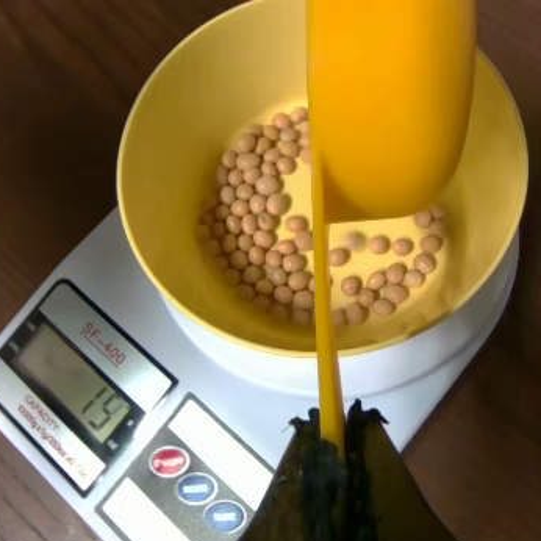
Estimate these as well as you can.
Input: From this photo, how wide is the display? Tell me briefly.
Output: About 1.8cm, judging by the image.
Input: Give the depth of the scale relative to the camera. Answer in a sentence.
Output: I'd say 19.1cm.
